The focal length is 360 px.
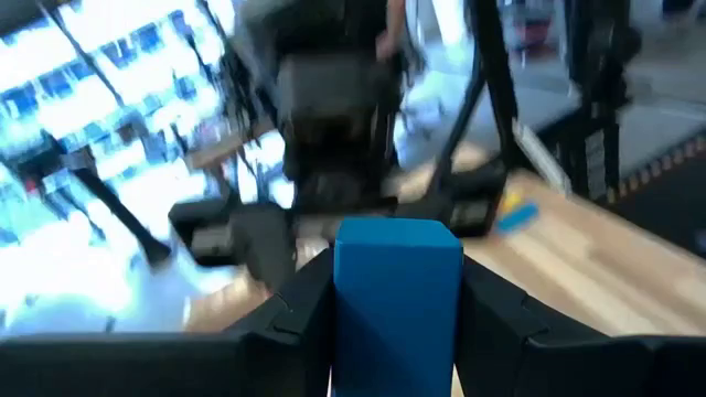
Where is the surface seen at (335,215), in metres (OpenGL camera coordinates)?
(-0.011, -0.007, -0.199)

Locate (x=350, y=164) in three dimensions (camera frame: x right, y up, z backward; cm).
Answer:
(-0.3, 2.1, -20.0)

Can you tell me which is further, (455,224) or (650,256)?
(650,256)

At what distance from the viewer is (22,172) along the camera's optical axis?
3293mm

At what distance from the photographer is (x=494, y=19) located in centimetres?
57.6

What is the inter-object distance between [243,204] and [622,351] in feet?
0.569

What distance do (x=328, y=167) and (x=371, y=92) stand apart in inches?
1.96

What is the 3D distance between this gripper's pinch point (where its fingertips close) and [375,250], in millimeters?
35

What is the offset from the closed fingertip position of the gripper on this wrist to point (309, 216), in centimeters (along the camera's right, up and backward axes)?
(-3.6, 1.1, -8.9)

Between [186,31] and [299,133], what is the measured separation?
3.851 meters

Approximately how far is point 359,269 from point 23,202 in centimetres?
457.2

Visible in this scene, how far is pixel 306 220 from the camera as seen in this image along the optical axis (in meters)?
0.199

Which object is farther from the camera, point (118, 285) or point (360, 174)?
point (118, 285)

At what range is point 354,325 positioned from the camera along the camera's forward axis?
78 millimetres

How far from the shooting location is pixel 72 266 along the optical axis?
11.436ft

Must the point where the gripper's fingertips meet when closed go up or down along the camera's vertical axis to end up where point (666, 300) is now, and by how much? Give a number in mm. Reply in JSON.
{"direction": "down", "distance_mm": 96}

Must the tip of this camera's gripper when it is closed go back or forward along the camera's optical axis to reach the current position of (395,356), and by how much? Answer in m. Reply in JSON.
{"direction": "back", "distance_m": 0.031}

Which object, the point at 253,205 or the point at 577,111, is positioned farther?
the point at 577,111

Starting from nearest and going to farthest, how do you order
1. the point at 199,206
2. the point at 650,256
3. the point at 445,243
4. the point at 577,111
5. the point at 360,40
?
the point at 445,243
the point at 199,206
the point at 360,40
the point at 650,256
the point at 577,111

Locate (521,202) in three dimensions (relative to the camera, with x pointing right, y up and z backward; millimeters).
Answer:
(298, 0, -642)

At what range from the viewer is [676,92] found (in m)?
1.919

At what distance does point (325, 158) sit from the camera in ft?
0.656

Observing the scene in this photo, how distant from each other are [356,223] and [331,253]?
1.2 cm

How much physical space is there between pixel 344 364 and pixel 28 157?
4430 mm

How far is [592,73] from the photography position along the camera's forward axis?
71.6 cm

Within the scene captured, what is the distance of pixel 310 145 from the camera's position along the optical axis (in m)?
0.190

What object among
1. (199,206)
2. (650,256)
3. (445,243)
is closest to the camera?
(445,243)
